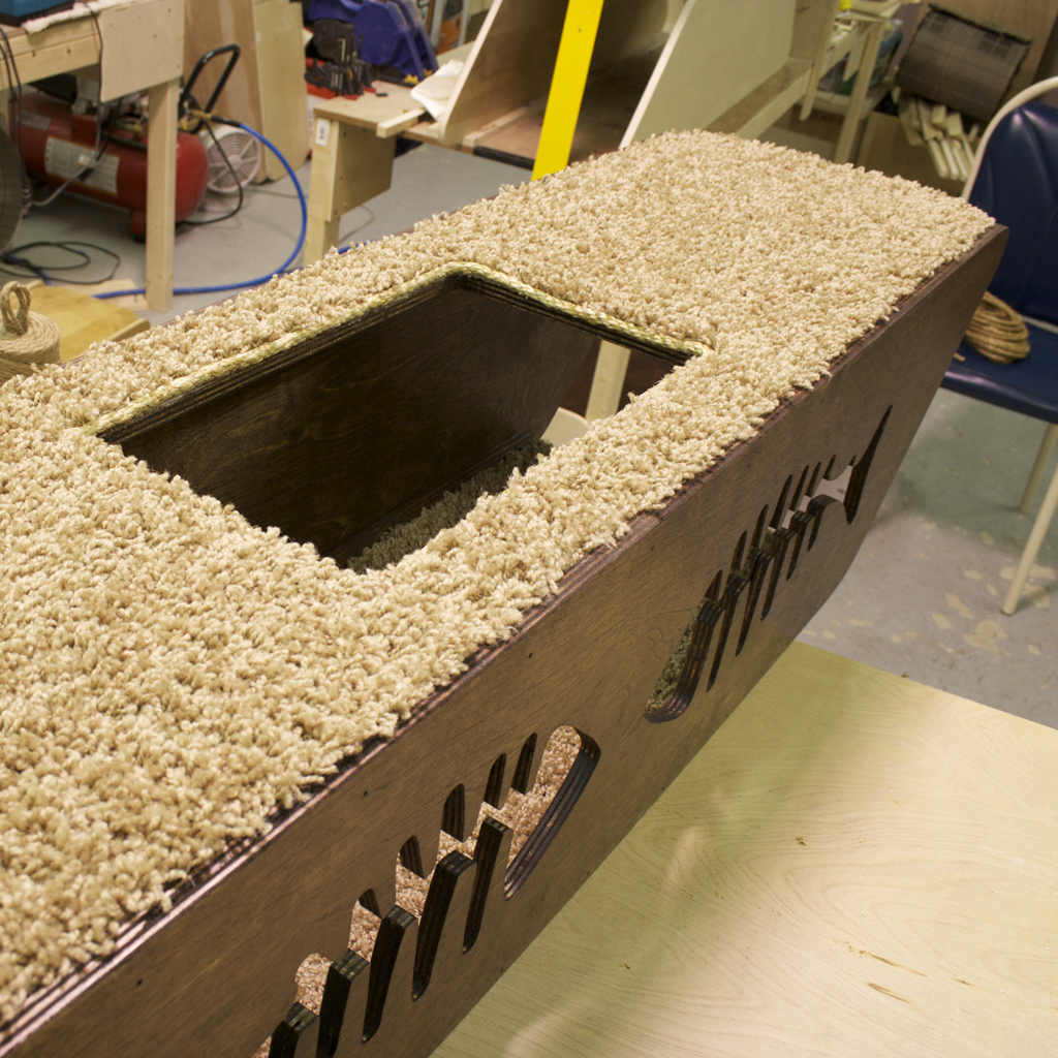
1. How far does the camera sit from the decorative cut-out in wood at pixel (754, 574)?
Around 109.4 cm.
